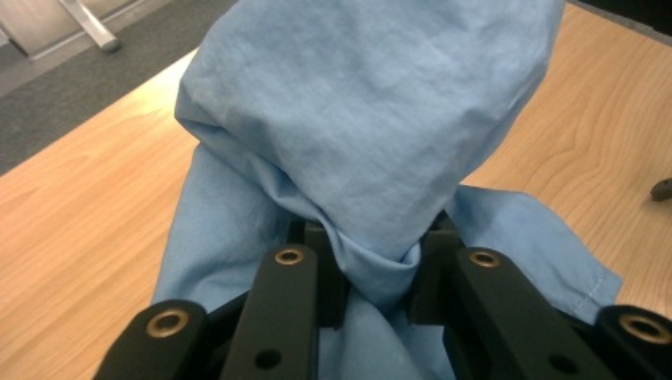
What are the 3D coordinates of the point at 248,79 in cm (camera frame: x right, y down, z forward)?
(-2.1, -2.6, 8.2)

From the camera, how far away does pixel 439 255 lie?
81 mm

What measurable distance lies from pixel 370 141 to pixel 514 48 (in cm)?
4.2

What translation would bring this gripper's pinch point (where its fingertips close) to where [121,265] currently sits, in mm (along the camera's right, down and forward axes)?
(-188, 55, 171)

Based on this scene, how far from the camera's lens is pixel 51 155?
1.108 ft

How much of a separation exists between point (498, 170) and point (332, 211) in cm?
27.2

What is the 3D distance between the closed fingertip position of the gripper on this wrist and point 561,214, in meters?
0.25

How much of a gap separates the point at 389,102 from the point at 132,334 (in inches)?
2.61

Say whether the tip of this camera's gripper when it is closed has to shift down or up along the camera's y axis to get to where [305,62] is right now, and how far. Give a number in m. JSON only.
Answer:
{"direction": "up", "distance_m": 0.038}

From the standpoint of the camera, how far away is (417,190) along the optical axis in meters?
0.08

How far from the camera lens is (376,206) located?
0.08 metres

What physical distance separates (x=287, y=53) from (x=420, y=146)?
38mm

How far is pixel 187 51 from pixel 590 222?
1.41m

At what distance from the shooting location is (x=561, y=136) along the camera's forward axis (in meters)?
0.32

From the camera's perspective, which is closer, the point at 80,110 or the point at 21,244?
the point at 21,244

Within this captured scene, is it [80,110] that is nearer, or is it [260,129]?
[260,129]

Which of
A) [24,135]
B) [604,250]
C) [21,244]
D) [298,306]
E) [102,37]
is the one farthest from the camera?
[102,37]

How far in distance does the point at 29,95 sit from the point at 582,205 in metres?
1.68

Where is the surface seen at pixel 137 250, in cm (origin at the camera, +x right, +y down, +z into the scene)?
(-16.8, 5.1, 28.9)

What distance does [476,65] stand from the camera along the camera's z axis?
0.262ft

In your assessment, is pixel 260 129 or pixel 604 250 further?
pixel 604 250

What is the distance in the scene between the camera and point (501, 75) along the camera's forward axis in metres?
0.08

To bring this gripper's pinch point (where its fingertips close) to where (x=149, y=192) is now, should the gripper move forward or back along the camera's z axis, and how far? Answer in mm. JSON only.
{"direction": "forward", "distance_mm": 200}

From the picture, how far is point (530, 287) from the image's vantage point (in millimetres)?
64

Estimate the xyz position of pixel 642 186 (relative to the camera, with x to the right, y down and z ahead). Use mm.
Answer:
(265, -4, 296)

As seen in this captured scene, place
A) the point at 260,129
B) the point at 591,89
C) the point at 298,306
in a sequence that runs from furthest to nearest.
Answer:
the point at 591,89
the point at 260,129
the point at 298,306

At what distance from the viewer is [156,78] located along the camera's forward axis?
0.38 m
